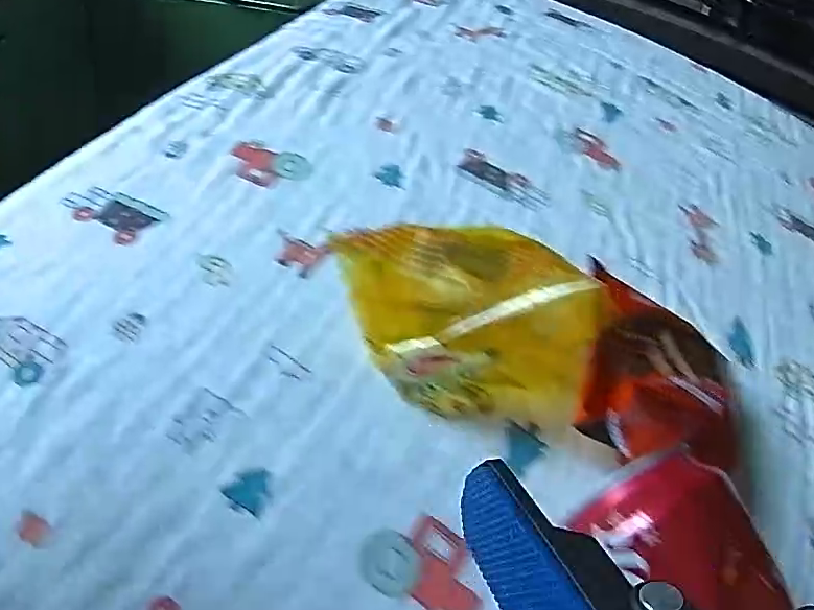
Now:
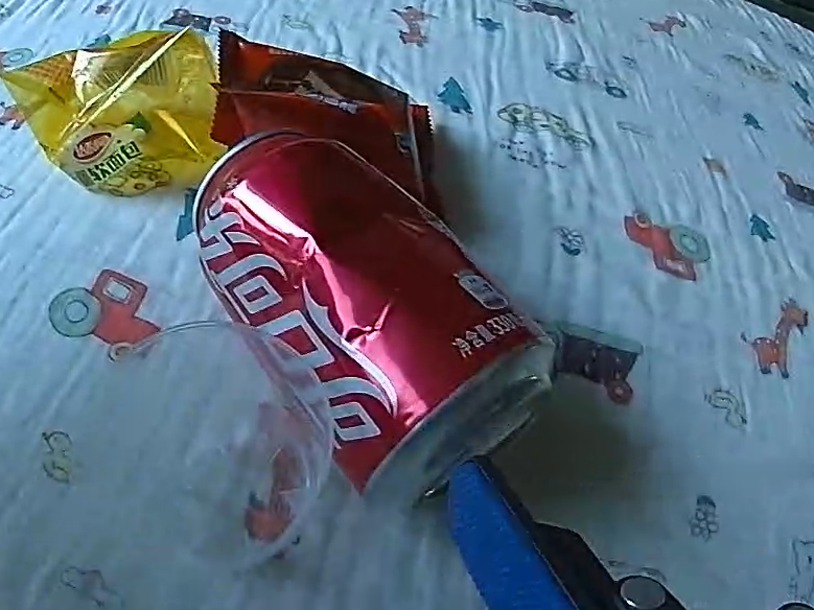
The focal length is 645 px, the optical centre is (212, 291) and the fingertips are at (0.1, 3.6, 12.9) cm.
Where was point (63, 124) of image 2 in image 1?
[404, 328]
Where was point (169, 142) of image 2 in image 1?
[509, 370]
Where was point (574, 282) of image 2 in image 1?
[813, 580]
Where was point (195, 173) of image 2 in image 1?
[519, 404]
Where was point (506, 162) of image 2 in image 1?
[780, 435]
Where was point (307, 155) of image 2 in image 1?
[708, 496]
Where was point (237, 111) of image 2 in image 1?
[609, 381]
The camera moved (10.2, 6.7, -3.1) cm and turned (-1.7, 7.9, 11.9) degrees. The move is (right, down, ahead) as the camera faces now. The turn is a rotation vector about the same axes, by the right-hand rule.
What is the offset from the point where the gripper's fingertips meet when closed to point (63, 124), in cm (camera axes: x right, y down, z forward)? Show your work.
Match in image 1: (404, 328)
Lens distortion: small
Corrected for the turn = (404, 328) rotated by (1.7, -7.9, -11.9) degrees = (312, 278)
Shift in x = 312 - 63 = 249 px
Pixels from centre = 312 - 212 = 100 px
Depth = (focal length * move right - pixels from centre * move ahead) / shift = (645 * 10.2 - 100 * (-3.1)) / 249 = (6579 - (-310)) / 249 = 6889 / 249 = 27.7 cm
Right of the camera ~ -6.7 cm
Down from the camera ~ -7.5 cm
Offset = (right, down, depth) - fingertips = (-6.7, -7.5, 27.7) - (0.1, 3.6, 12.9) = (-6.8, -11.1, 14.8) cm
Is that point where the fingertips would close? no
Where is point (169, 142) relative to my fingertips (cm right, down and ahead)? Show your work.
Match in image 1: (509, 370)
Lens distortion: too large to triangulate
Depth by eye ~ 26.8 cm
Right of the camera = (x - centre x) * depth / focal length = (169 - 212) * 26.8 / 645 = -1.8 cm
Down from the camera = (y - centre y) * depth / focal length = (142 - 291) * 26.8 / 645 = -6.2 cm
Offset = (right, down, depth) - fingertips = (-1.8, -6.2, 26.8) - (0.1, 3.6, 12.9) = (-1.9, -9.8, 13.9) cm
Is that point where the fingertips would close? no
